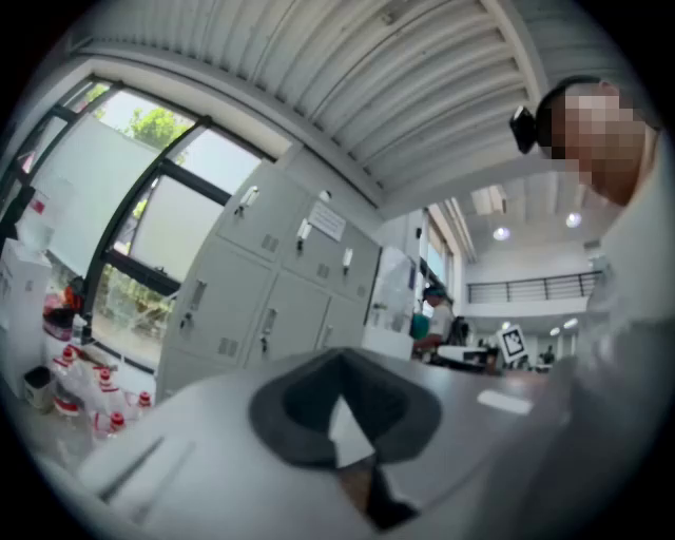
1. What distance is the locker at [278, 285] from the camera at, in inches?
25.7 inches
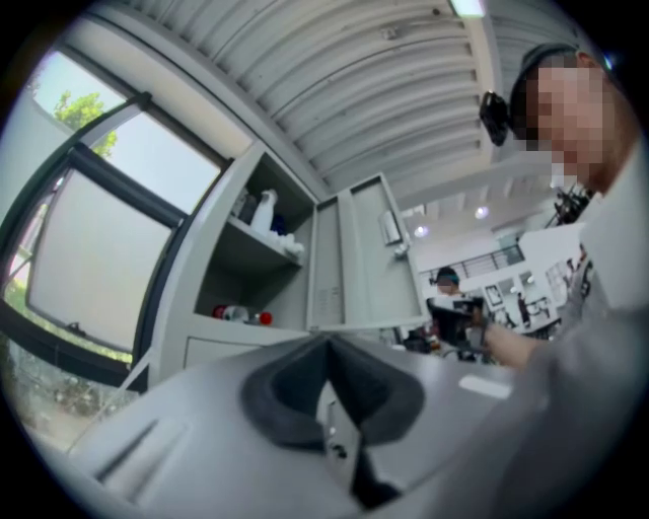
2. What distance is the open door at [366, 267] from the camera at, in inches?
13.2 inches
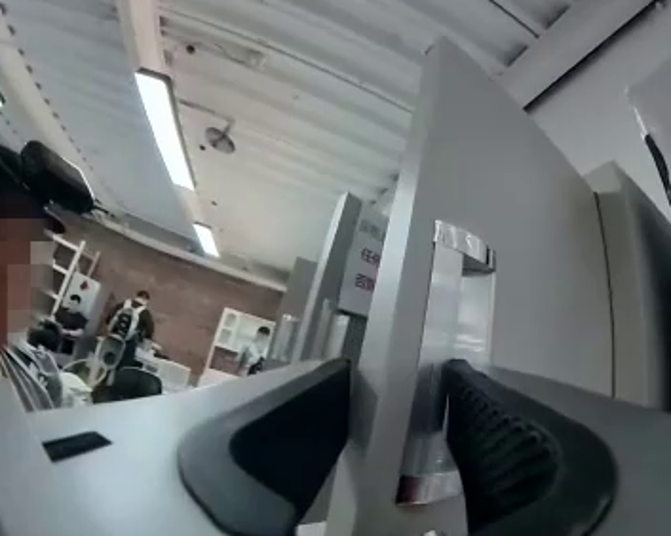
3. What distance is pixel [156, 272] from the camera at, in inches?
198.9 inches
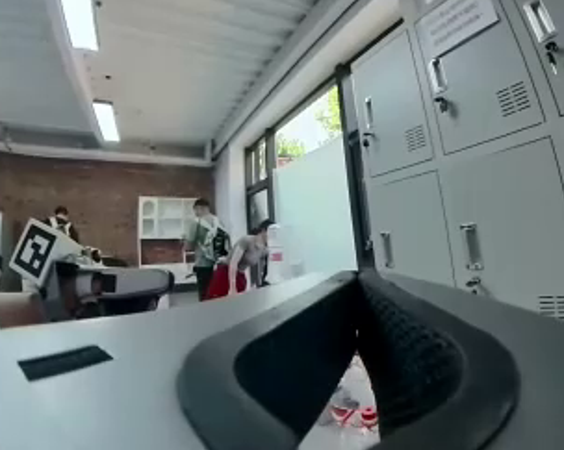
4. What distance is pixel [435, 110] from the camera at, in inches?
23.4 inches
